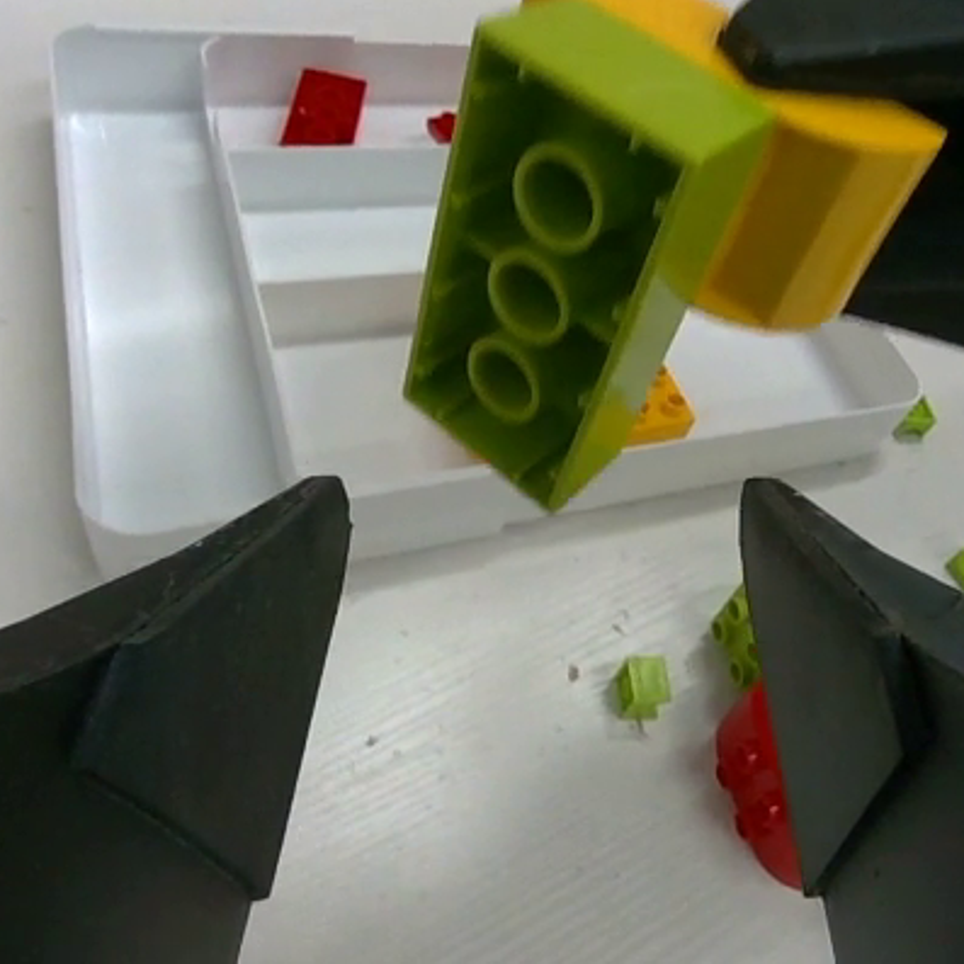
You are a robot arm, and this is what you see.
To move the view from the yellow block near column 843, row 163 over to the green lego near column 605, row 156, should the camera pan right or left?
left
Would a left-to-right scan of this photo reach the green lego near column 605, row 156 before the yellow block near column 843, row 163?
yes
